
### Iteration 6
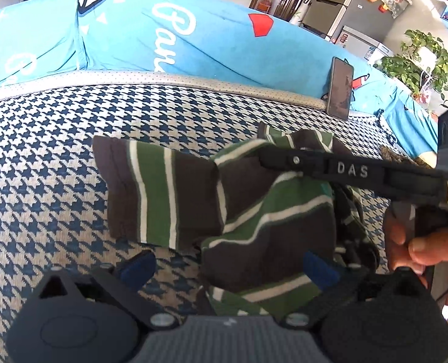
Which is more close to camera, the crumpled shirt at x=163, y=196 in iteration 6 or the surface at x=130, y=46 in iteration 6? Measured from the camera, the closer of the crumpled shirt at x=163, y=196 in iteration 6 and the surface at x=130, y=46 in iteration 6 is the crumpled shirt at x=163, y=196 in iteration 6.

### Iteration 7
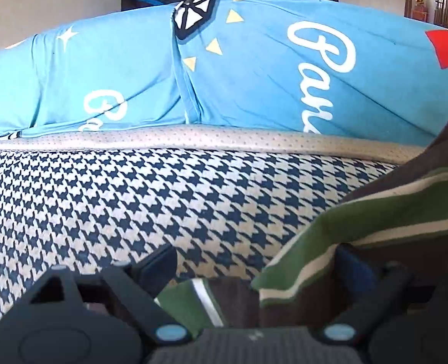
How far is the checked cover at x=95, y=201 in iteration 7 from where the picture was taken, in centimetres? The camera's distance to the checked cover at x=95, y=201 in iteration 7 comes out to 27.9 cm.
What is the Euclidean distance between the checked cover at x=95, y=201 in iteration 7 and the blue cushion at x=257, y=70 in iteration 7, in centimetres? The Euclidean distance from the checked cover at x=95, y=201 in iteration 7 to the blue cushion at x=257, y=70 in iteration 7 measures 23.1 cm.
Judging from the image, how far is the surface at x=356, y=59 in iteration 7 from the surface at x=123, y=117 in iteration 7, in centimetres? The surface at x=356, y=59 in iteration 7 and the surface at x=123, y=117 in iteration 7 sit about 31.1 cm from each other.
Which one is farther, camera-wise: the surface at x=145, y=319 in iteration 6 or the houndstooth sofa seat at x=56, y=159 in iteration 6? Out of the surface at x=145, y=319 in iteration 6 and the houndstooth sofa seat at x=56, y=159 in iteration 6, the one further from the camera is the houndstooth sofa seat at x=56, y=159 in iteration 6.
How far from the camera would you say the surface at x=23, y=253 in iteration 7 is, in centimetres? Along the camera's viewing axis, the surface at x=23, y=253 in iteration 7 is 23.1 cm out.
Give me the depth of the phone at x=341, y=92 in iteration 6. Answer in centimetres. The phone at x=341, y=92 in iteration 6 sits 49.6 cm from the camera.
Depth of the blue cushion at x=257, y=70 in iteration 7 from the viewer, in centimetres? The estimated depth of the blue cushion at x=257, y=70 in iteration 7 from the camera is 31.5 cm.
